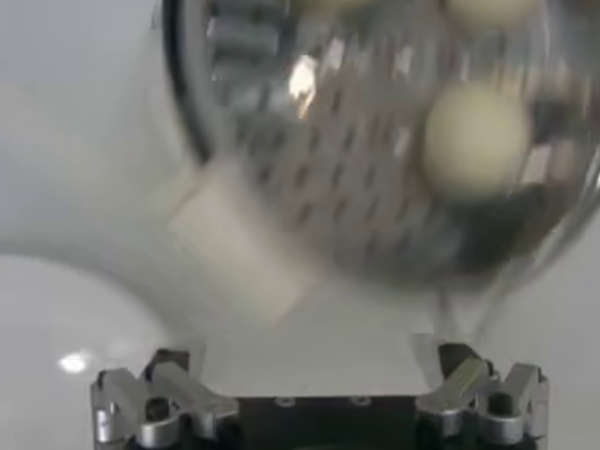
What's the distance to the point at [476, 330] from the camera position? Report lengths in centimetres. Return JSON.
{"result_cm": 58.5}
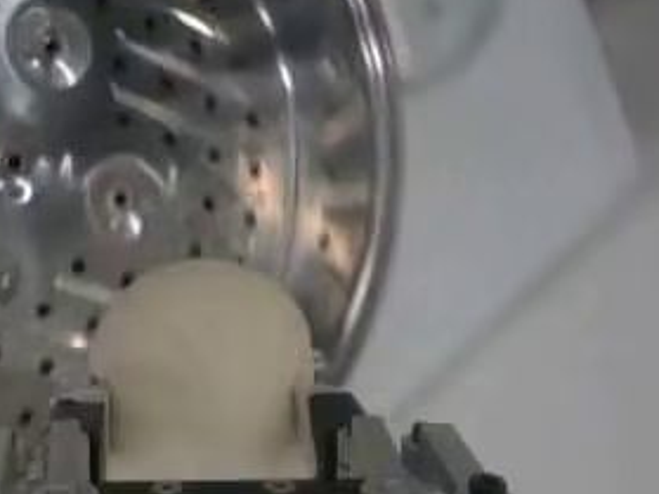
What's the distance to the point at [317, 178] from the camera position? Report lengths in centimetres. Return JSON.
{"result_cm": 38.5}
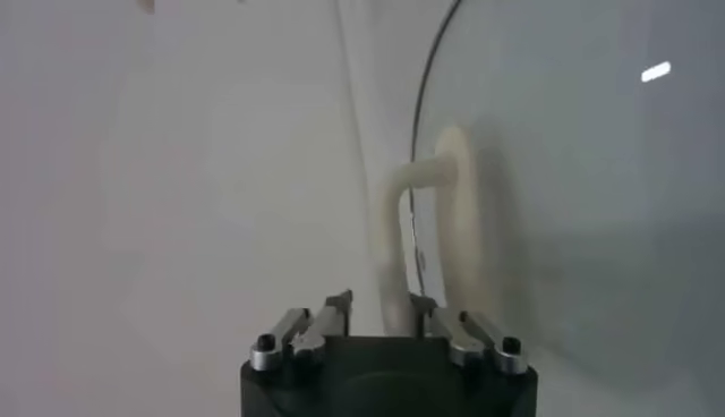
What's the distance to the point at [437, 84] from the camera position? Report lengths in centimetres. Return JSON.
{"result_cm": 26.8}
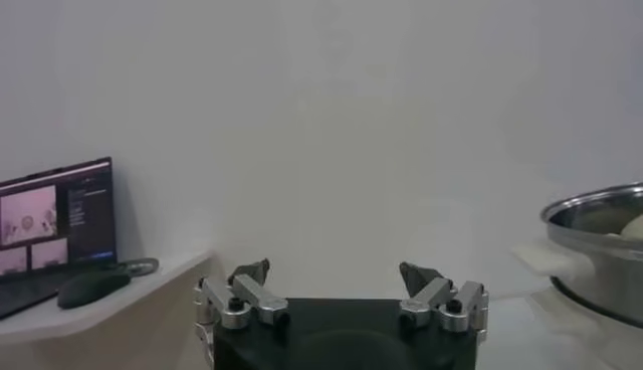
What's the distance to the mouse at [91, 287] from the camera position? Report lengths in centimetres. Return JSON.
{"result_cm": 50.5}
